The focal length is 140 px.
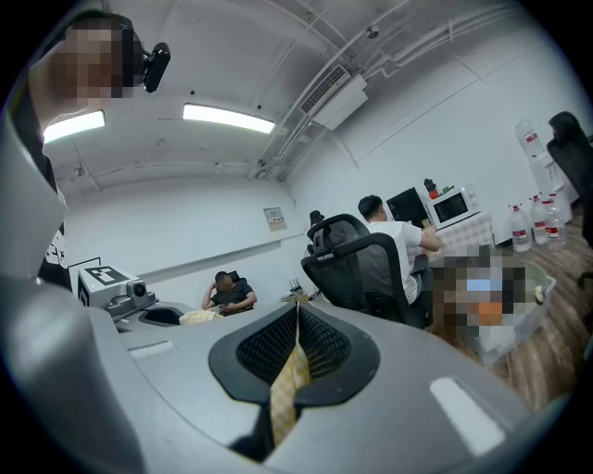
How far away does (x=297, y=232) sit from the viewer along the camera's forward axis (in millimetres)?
3388

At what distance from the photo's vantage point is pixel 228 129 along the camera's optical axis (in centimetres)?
190.3

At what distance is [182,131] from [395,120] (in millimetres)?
3316

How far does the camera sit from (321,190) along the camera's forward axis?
9.558 feet

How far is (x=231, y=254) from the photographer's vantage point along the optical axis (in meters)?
2.345

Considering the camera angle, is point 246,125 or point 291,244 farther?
point 291,244

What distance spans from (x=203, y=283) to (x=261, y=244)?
1.273 m

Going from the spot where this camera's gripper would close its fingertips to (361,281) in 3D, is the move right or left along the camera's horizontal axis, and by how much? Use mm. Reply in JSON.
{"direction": "right", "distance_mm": 306}

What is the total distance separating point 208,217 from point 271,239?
1277 mm

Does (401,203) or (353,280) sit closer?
(353,280)

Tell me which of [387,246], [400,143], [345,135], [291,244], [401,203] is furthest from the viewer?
[291,244]

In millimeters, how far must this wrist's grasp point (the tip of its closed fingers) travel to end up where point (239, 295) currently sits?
2025

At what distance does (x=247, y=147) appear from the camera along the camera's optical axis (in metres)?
2.448

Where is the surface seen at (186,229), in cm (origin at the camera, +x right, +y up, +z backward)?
(-184.6, 4.1, -194.6)

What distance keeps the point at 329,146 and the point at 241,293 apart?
3.046 metres

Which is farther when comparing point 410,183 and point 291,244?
point 291,244

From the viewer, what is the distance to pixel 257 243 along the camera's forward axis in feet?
8.723

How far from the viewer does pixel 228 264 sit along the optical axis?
2261mm

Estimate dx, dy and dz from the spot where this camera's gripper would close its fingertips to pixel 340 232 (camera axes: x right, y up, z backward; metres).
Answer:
(0.197, 0.048, -0.512)

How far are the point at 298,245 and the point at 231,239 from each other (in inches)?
61.49

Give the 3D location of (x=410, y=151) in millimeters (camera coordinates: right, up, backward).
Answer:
(1648, 1190, -1571)

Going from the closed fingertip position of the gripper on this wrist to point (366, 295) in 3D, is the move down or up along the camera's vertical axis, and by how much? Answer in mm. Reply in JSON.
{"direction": "down", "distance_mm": 269}

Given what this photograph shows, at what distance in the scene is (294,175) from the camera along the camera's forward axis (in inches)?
134.43

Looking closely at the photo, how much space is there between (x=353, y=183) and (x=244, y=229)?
2219 mm

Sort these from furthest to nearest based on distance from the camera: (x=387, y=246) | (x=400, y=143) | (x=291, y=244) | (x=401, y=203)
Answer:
1. (x=291, y=244)
2. (x=400, y=143)
3. (x=401, y=203)
4. (x=387, y=246)

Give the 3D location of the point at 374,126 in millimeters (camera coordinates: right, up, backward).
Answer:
(1269, 1758, -1830)

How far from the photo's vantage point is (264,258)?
2709mm
